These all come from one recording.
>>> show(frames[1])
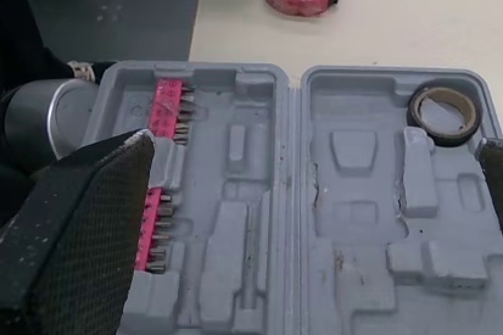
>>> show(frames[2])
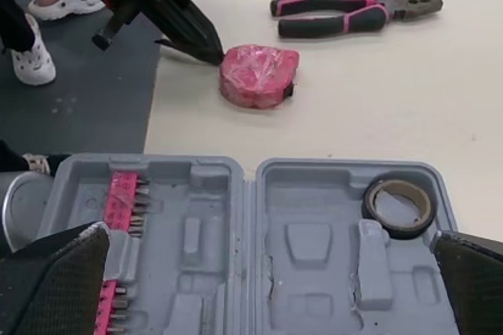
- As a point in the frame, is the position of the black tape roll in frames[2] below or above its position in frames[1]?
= below
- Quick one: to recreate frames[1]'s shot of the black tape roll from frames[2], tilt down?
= yes
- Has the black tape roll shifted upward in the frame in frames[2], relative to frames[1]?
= no
